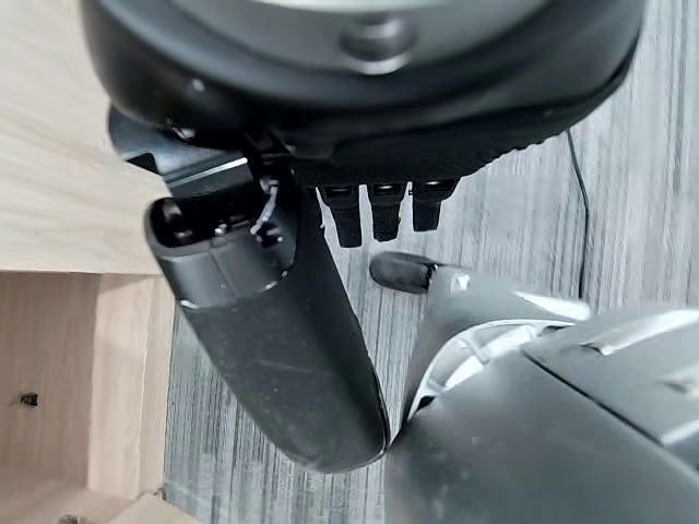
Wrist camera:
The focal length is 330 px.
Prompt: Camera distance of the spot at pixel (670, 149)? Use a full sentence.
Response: The distance between the lens and the spot at pixel (670, 149) is 50.9 cm.

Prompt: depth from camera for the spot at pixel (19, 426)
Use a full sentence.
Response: In camera coordinates, the spot at pixel (19, 426) has a depth of 54.4 cm.

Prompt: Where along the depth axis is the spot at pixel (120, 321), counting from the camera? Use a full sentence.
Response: Measured from the camera, the spot at pixel (120, 321) is 52.2 cm away.

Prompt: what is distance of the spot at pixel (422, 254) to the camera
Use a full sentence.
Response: The range from the camera to the spot at pixel (422, 254) is 56.2 cm.

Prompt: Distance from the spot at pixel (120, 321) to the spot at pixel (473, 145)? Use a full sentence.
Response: Measured point to point, the spot at pixel (473, 145) and the spot at pixel (120, 321) are 60.6 cm apart.

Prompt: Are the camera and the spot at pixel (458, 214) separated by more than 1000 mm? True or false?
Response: false

